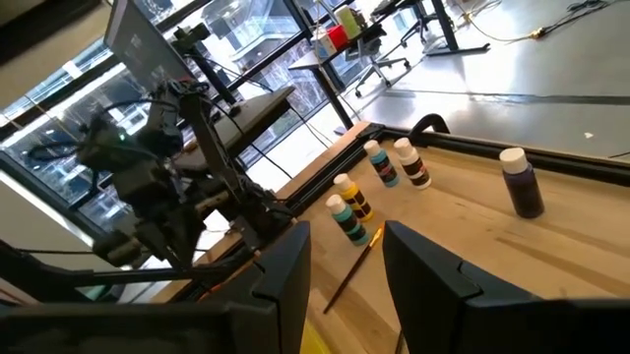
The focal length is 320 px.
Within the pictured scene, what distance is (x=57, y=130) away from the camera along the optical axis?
2962 millimetres

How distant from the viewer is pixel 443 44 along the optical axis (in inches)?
133.67

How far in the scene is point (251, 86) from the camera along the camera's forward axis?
3559mm

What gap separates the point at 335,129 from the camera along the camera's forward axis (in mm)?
3178

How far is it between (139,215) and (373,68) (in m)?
3.588

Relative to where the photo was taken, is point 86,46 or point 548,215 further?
point 86,46

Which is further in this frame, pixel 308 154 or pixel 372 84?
pixel 372 84

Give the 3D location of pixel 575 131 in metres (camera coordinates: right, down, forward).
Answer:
(1.282, -0.230, 1.591)

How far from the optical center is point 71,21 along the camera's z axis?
280.7cm

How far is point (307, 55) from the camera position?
2752 millimetres

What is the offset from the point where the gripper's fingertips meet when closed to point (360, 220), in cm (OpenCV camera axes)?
(6.3, 6.3, 48.5)

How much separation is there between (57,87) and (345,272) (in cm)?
354.9

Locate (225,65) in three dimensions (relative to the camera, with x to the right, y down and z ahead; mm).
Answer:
(-1034, -1206, 3431)

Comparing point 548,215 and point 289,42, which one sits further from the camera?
point 289,42

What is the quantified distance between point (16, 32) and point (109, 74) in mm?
690

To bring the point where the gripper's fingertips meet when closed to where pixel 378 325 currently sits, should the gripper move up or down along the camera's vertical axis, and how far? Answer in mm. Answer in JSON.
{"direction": "down", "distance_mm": 179}

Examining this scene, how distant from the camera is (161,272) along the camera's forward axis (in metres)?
0.649

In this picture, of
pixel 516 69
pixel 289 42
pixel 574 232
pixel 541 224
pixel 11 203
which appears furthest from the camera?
pixel 289 42

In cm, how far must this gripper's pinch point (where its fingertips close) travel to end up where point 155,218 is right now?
37.6

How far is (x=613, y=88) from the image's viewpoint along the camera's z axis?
1668 mm

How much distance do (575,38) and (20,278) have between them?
10.039 ft

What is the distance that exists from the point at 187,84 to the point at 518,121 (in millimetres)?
1896

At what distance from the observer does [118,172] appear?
403 millimetres

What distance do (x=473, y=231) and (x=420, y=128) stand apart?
29.8 cm

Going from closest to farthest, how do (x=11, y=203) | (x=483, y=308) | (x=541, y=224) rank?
(x=483, y=308) < (x=541, y=224) < (x=11, y=203)

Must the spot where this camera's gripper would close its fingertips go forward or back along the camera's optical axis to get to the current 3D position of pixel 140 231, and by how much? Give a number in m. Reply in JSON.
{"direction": "forward", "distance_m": 0.286}

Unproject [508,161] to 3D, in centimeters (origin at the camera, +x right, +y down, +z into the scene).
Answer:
(22.5, -1.8, 38.1)
